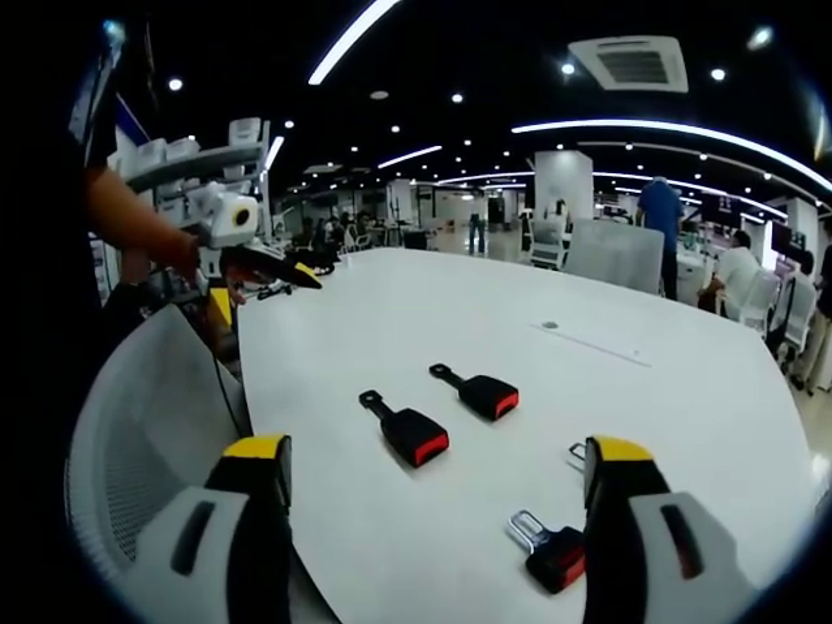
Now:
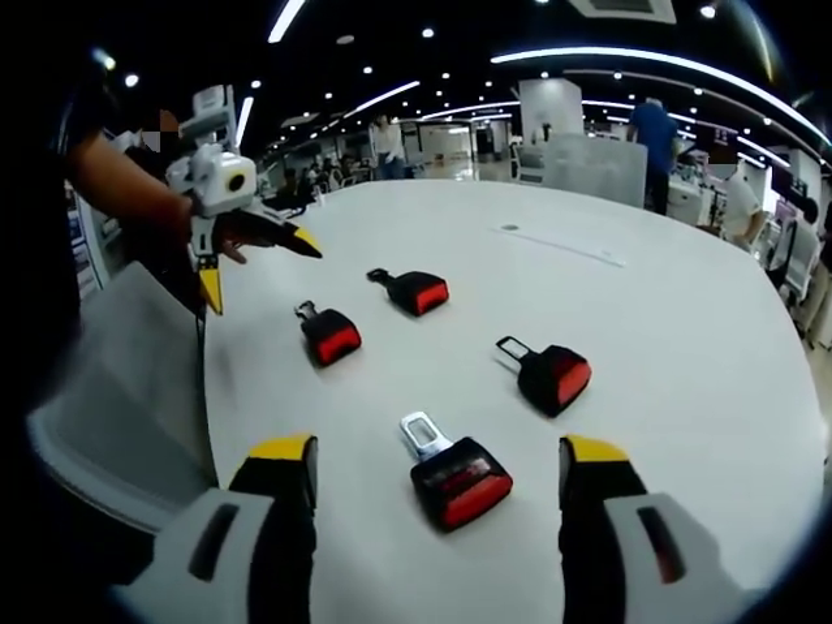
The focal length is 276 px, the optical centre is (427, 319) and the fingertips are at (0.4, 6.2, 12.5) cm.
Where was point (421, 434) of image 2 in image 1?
[526, 527]
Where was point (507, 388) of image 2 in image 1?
[579, 485]
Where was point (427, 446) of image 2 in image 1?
[535, 536]
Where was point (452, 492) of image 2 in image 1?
[566, 566]
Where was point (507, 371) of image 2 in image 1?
[576, 471]
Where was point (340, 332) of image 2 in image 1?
[432, 438]
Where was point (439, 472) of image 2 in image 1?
[554, 555]
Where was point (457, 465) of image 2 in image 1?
[564, 548]
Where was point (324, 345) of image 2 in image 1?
[418, 450]
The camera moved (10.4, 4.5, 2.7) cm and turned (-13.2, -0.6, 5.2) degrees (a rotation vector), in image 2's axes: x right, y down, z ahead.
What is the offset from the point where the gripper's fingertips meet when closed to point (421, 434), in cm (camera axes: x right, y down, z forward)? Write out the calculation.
Match in image 1: (526, 527)
Lens distortion: too large to triangulate
Depth ≈ 19.0 cm
Right of the camera ≈ -0.4 cm
Down from the camera ≈ 8.5 cm
From the fingertips = (right, down, depth) - fingertips = (-0.4, 8.5, 19.0) - (0.4, 6.2, 12.5) = (-0.8, 2.3, 6.5) cm
Would the fingertips close on that exact spot? no
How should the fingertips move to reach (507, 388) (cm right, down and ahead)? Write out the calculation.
Match in image 1: (579, 485)
Lens distortion: too large to triangulate
Depth ≈ 21.5 cm
Right of the camera ≈ 6.6 cm
Down from the camera ≈ 5.7 cm
From the fingertips = (right, down, depth) - fingertips = (6.6, 5.7, 21.5) - (0.4, 6.2, 12.5) = (6.2, -0.5, 9.0) cm
Would the fingertips close on that exact spot? no
